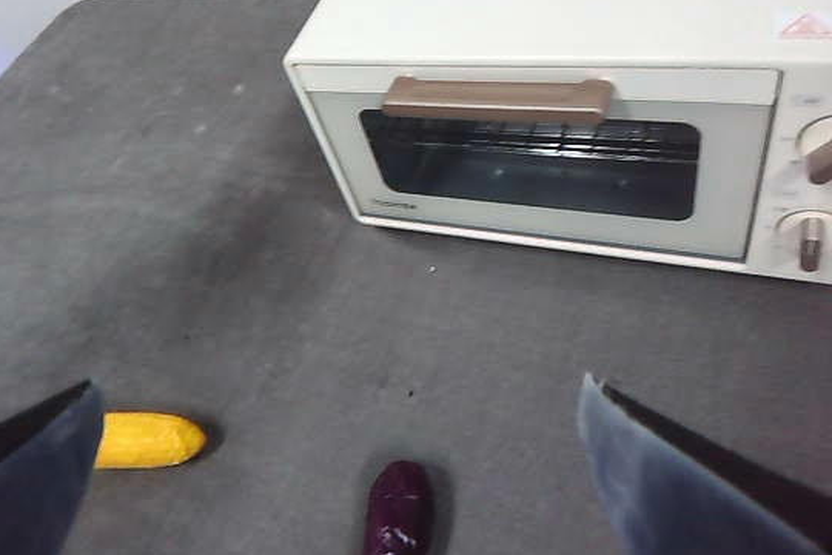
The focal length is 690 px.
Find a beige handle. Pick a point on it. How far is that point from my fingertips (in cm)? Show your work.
Where the fingertips would meet: pixel (350, 397), depth ≈ 13.4 cm
Beige handle: pixel (422, 99), depth ≈ 41.8 cm
Forward = object depth - fingertip depth = 41.8 - 13.4 = 28.4 cm
Right of the fingertips ≈ 4.3 cm
Down from the fingertips ≈ -12.5 cm
Straight-line distance = √(forward² + right² + down²) = √(28.4² + 4.3² + (-12.5)²) = 31.3 cm
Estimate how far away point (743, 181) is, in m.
0.409
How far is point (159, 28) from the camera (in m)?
0.952
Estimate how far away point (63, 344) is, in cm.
64.6
